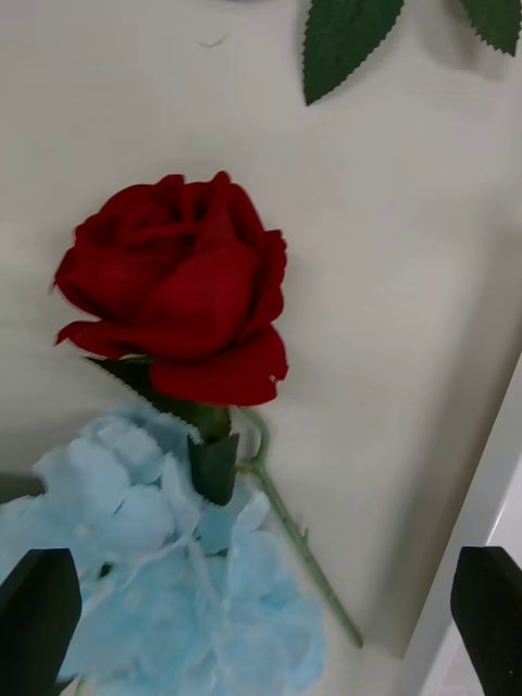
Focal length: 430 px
- Estimate the camera's range to the point at 332,258. In centimetres, please. Number only.
= 20.1
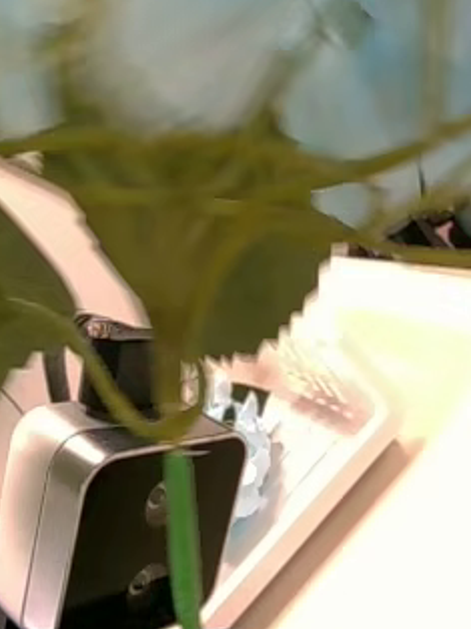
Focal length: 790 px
- Estimate the camera's range to the point at 387,609. In centimetres, please. Number only.
= 54.5
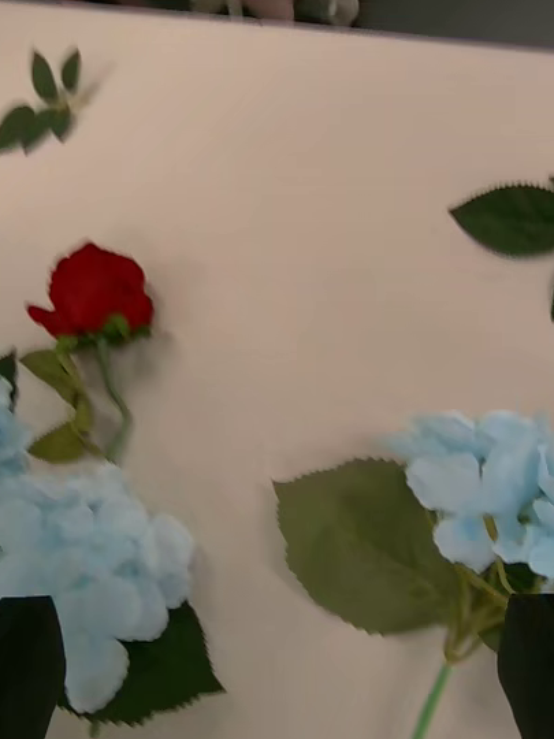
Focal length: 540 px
- Estimate the camera's range to the point at 334,701. In centimetres, please. Number only.
= 27.7
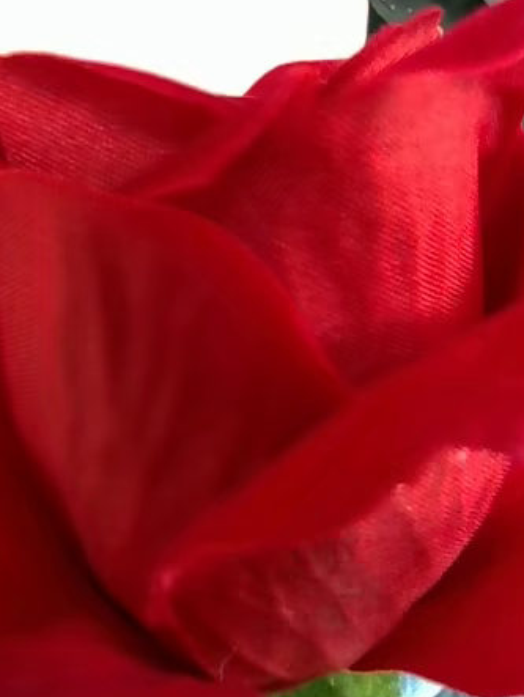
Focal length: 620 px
- Estimate the camera's range to the point at 328,30. In centimetres, please. Number only.
= 36.1
